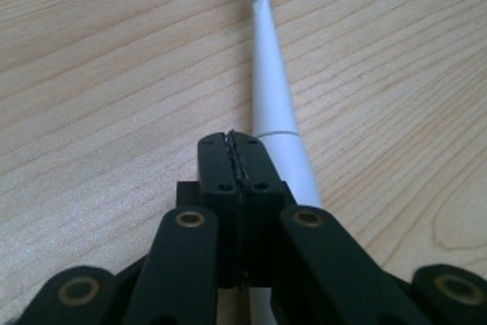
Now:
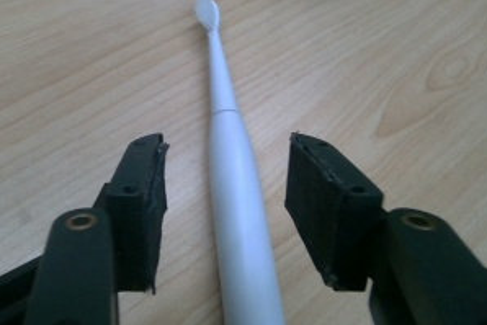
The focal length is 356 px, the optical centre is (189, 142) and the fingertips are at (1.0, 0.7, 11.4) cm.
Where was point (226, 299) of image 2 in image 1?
out of view
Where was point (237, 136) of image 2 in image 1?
[300, 176]
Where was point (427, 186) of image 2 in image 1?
out of view
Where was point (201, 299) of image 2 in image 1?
out of view
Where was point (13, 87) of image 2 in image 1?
out of view
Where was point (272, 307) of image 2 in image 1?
out of view
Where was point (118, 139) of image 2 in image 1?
[114, 158]
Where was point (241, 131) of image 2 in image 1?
[305, 167]
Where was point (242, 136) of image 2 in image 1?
[308, 176]
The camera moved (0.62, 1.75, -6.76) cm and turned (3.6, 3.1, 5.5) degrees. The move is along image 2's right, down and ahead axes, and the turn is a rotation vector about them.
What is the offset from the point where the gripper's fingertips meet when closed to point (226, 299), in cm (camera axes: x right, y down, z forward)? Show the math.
Match in image 1: out of view, so can't triangulate
Depth ≈ 15.2 cm
Right of the camera = (x − centre x) × depth / focal length = (226 − 189) × 15.2 / 356 = 1.6 cm
Down from the camera = (y − centre y) × depth / focal length = (299 − 142) × 15.2 / 356 = 6.7 cm
From the fingertips = (right, down, depth) − fingertips = (1.6, 6.7, 15.2) − (1.0, 0.7, 11.4) = (0.6, 6.0, 3.8) cm
Between the fingers? no
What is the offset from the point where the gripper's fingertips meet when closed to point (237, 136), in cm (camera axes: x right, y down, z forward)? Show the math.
Match in image 1: (300, 176)
Lens distortion: small
With the camera's turn undone = (300, 176) rotated by (-3.6, -3.1, -5.5) degrees = (284, 188)
Shift in y = 188 − 136 = 52 px
Pixels from centre = 188 − 142 = 46 px
Depth = (focal length × move down − pixels from centre × move ahead) / shift = (356 × 1.75 − 46 × (-6.76)) / 52 = (623 − (-310.96)) / 52 = 933.96 / 52 = 18.0 cm
Right of the camera = (x − centre x) × depth / focal length = (237 − 189) × 18.0 / 356 = 2.4 cm
Down from the camera = (y − centre y) × depth / focal length = (136 − 142) × 18.0 / 356 = -0.3 cm
From the fingertips = (right, down, depth) − fingertips = (2.4, -0.3, 18.0) − (1.0, 0.7, 11.4) = (1.4, -1.0, 6.6) cm
Between the fingers? no
